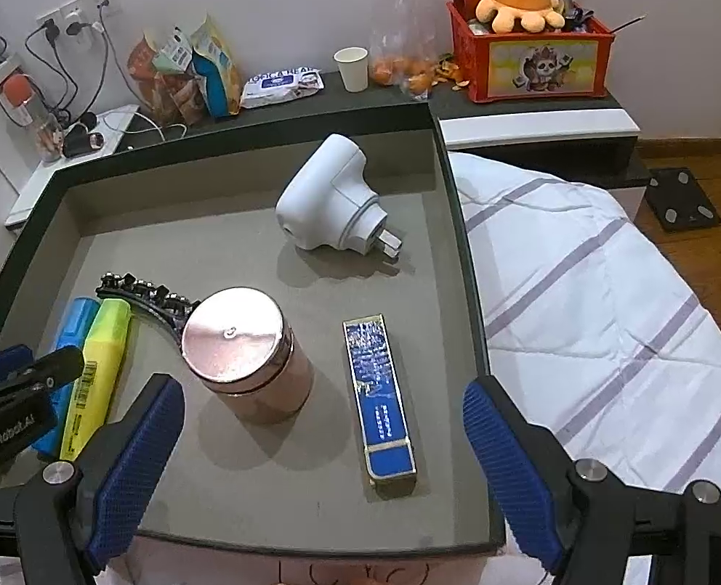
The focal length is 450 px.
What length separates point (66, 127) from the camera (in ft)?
3.192

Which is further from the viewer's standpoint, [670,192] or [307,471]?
[670,192]

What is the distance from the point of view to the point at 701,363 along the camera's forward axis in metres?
0.188

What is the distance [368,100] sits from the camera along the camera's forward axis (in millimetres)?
916

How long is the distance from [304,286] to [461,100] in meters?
0.783

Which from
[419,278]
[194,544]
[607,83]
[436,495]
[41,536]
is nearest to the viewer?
[41,536]

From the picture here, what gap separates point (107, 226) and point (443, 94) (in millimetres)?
797

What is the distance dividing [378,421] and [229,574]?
0.100 meters

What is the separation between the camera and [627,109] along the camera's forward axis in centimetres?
110.9

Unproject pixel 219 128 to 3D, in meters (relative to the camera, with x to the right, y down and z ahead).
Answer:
(-0.314, -0.370, 0.929)

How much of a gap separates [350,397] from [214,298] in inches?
3.12

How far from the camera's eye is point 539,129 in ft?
2.622

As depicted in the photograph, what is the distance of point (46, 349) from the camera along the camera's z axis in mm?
250

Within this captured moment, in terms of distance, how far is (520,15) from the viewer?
0.724 metres

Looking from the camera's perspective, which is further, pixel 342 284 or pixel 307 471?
pixel 342 284

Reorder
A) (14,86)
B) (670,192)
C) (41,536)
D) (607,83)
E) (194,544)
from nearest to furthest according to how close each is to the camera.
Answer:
(41,536) → (194,544) → (14,86) → (607,83) → (670,192)

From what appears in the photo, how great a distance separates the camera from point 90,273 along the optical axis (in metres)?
0.283

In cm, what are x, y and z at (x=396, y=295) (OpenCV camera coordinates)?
(1.9, 0.1, 24.1)

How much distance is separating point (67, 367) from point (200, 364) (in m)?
0.089

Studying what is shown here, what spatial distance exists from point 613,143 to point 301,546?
0.954 meters

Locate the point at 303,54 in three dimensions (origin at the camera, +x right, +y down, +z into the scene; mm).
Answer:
(-130, -577, 972)

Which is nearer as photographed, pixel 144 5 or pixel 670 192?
pixel 144 5

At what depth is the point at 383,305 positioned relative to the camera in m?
0.239
